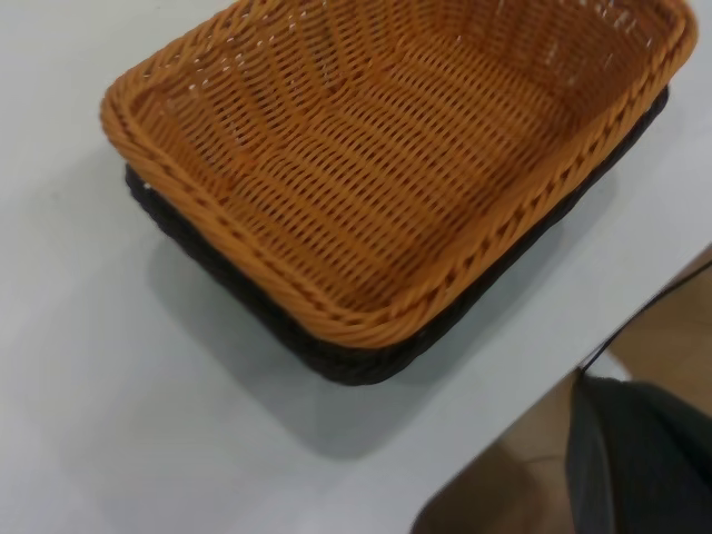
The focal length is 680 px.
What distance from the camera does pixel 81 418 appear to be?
0.418 metres

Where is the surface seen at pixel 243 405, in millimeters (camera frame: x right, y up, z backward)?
(-76, -82, -431)

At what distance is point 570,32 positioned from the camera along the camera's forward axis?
0.492 meters

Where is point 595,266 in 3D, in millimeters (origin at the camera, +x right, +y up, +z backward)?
(175, 7, -516)

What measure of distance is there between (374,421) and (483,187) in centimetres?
18.2

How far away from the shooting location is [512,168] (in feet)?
1.622

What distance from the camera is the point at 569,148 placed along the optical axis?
1.325ft

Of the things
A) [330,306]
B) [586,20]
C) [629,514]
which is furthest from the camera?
[586,20]

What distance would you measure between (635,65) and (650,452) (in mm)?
417

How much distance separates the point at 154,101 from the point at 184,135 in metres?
0.035

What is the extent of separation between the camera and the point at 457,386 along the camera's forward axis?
0.461m

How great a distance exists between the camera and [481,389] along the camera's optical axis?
46.3 cm

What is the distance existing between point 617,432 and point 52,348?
1.354 ft

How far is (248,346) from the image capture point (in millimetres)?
453

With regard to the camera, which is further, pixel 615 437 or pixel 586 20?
pixel 586 20

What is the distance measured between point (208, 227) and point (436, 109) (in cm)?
24.3

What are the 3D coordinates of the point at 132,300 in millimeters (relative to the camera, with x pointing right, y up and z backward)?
(-156, -17, -462)

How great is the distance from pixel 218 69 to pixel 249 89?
3.1 centimetres

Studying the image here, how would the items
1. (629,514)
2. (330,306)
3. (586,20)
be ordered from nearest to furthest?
(629,514) → (330,306) → (586,20)

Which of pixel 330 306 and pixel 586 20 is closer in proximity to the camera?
pixel 330 306

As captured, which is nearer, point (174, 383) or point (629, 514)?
point (629, 514)

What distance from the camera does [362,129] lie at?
508 mm

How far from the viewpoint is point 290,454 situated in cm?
42.1
